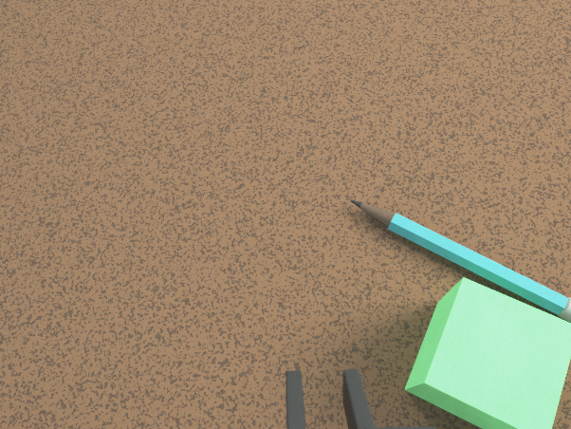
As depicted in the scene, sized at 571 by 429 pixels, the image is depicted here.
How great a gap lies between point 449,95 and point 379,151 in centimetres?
6.0

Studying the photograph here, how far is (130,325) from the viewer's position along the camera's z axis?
0.251m

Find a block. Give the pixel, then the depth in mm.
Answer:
[494, 362], 188 mm

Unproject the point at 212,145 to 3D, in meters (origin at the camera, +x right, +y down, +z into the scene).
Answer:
(-0.045, -0.043, 0.293)

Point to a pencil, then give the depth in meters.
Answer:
(481, 265), 0.242 meters

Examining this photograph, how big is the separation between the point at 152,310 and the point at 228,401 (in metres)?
0.063

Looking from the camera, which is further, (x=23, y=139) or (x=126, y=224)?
(x=23, y=139)

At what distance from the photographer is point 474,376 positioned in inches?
7.34

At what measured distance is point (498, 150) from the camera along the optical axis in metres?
0.279

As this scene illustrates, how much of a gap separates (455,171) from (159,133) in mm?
182

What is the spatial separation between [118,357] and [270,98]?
17.8cm

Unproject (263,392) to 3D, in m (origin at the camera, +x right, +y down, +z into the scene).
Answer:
(-0.011, 0.088, 0.234)

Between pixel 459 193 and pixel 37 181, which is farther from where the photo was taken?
pixel 37 181

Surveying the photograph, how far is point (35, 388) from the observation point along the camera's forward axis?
0.792 feet

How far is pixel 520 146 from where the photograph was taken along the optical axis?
0.279 metres

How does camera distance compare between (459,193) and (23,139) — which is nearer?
(459,193)

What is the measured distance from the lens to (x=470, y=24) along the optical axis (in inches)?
12.50

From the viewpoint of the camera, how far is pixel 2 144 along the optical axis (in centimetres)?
30.3

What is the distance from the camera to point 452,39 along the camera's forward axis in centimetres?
31.3
